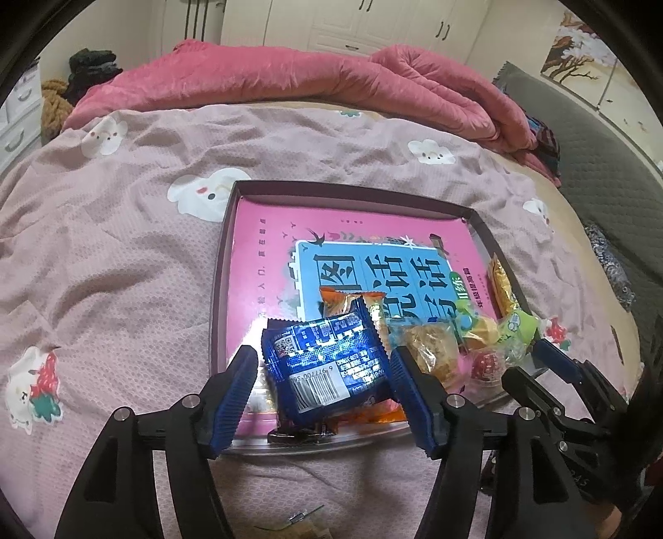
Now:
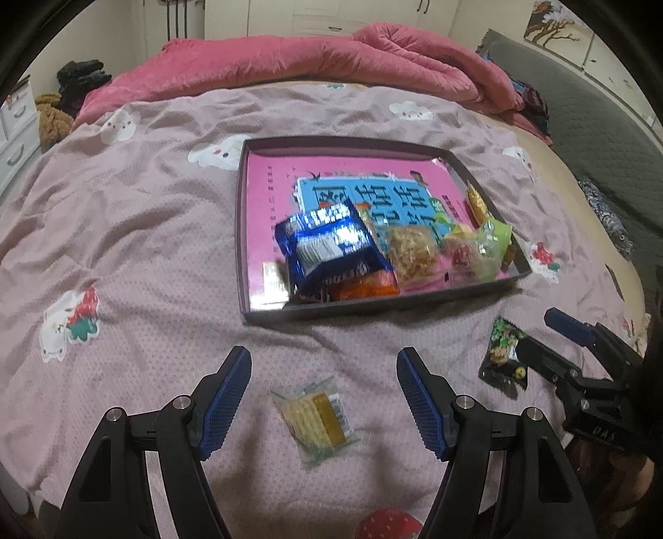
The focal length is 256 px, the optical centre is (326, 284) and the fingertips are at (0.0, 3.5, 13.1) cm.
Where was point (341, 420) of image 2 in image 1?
out of view
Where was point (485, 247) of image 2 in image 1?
[511, 358]
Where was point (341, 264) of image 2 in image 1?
[344, 404]
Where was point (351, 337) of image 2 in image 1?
[345, 467]
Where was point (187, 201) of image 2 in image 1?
[158, 262]
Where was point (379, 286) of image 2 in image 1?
[385, 413]
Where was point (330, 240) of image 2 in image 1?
[334, 371]
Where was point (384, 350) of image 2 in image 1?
[382, 476]
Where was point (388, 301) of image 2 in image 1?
[391, 433]
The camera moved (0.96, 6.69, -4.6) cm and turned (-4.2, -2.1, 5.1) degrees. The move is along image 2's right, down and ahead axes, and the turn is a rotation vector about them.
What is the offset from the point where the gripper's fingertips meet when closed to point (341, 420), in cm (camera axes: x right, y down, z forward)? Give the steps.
Same point in image 1: out of view, so can't triangulate
Depth by eye ≈ 14.7 cm
Right of the camera ≈ 1.0 cm
Down from the camera ≈ 8.7 cm
From the fingertips = (right, down, depth) − fingertips = (1.0, 8.7, 14.7) − (0.0, 3.5, 13.1) = (1.0, 5.2, 1.6) cm
Is that point where the fingertips would close? no
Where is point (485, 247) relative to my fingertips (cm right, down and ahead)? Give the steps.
Same point in image 1: (511, 358)
Lens distortion: too large to triangulate
Depth by eye ≈ 20.0 cm
Right of the camera ≈ 14.5 cm
Down from the camera ≈ -3.3 cm
From the fingertips = (right, down, depth) − fingertips = (14.5, -3.3, 20.0) − (0.0, 3.5, 13.1) = (14.5, -6.8, 6.9) cm
Is that point where the fingertips would close? no
